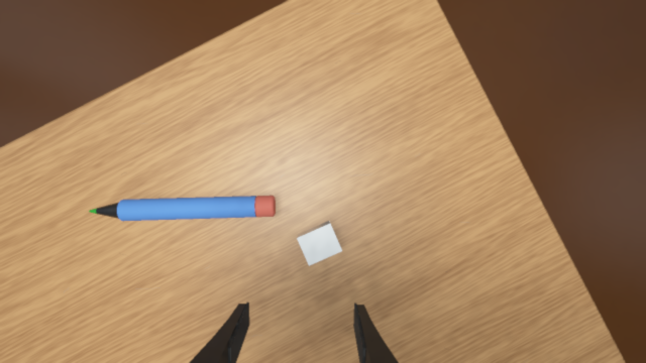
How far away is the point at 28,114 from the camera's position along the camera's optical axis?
89.6 cm

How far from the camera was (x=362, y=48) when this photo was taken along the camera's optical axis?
260 millimetres

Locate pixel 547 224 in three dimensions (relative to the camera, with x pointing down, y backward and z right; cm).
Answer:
(3.4, -26.5, 18.0)

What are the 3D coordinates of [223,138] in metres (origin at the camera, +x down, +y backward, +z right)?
(-0.033, -0.256, -0.077)

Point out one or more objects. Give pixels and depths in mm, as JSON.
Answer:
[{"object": "block", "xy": [319, 243], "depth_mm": 242}, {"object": "marker", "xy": [190, 208], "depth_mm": 239}]

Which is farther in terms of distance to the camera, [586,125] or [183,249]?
[586,125]

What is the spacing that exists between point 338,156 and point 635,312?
1.196 meters

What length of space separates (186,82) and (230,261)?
14.3 cm

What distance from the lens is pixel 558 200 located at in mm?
947

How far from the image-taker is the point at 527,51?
943 millimetres

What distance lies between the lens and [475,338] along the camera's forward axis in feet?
0.863

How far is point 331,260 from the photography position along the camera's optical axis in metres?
0.259

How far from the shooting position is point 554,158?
94.6 cm

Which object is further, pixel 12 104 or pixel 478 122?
pixel 12 104

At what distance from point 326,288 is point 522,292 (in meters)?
0.157

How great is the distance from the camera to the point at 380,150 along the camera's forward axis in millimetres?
260

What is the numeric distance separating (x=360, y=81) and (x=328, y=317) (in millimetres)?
187
